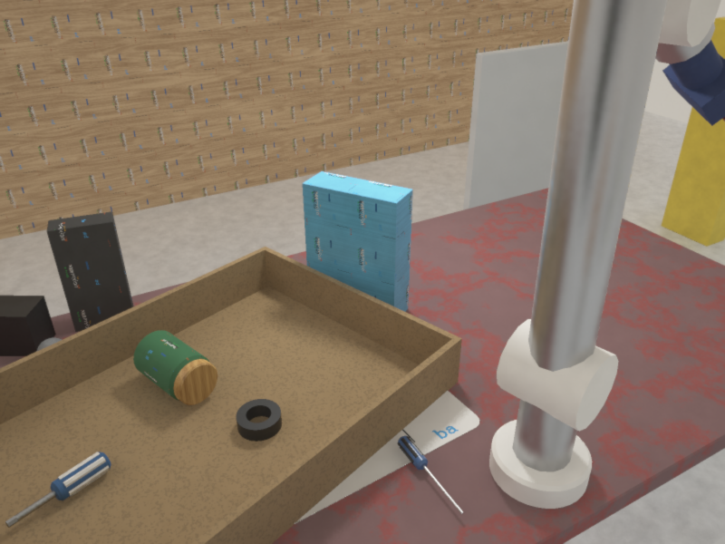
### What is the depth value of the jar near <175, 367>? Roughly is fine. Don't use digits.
Thirty-two inches.

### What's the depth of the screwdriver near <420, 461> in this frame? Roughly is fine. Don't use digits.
Twenty-nine inches.

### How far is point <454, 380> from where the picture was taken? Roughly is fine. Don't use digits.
Thirty-four inches.

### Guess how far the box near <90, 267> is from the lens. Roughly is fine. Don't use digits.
Thirty-seven inches.

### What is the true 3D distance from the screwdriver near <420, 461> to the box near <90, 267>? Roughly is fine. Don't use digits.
Twenty-two inches.

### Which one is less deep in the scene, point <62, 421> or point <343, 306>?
Point <62, 421>.

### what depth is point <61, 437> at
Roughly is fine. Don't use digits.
Thirty-one inches.

